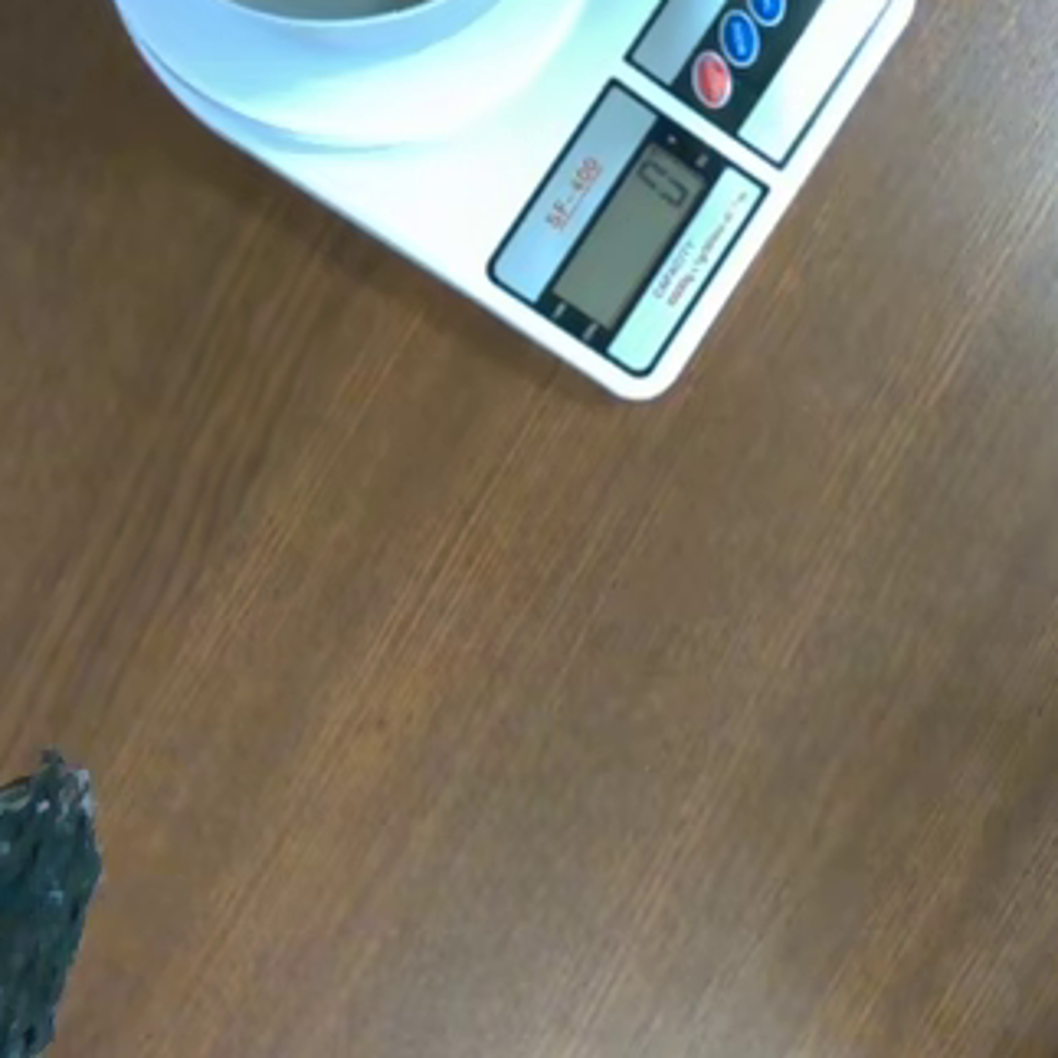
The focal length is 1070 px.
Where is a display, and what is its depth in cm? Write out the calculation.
Location: (640, 224)
Opposite edges: (582, 309), (680, 162)
Size in pixels = √((680 − 582)² + (309 − 162)²) = 177 px
Physical size ≈ 5.1 cm
Depth = focal length × physical size / size in pixels = 1070 × 5.1 / 177 = 30.8 cm
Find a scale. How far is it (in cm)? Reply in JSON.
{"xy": [565, 145], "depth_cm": 30.3}
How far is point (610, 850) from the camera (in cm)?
31.7
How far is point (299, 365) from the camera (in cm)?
32.1
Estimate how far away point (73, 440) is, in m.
0.32
